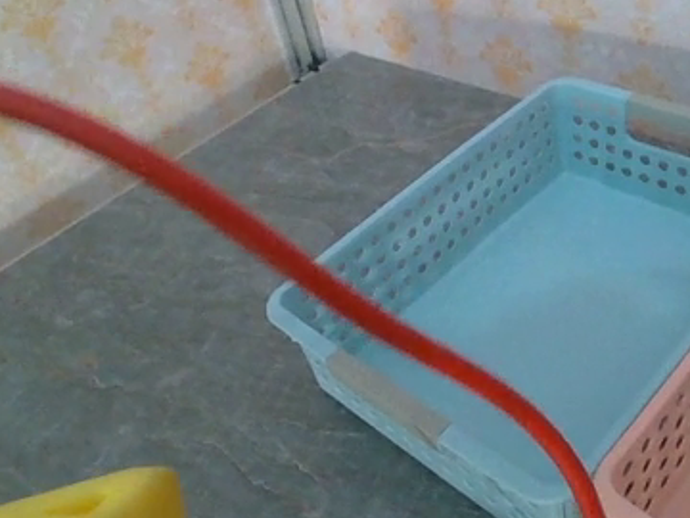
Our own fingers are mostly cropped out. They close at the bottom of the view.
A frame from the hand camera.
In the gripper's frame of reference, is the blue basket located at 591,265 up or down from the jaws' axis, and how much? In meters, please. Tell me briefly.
Go 0.185 m down.

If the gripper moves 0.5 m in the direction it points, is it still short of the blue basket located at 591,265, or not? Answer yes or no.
No.

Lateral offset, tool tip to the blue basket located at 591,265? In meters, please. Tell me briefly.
0.102 m to the right, roughly.

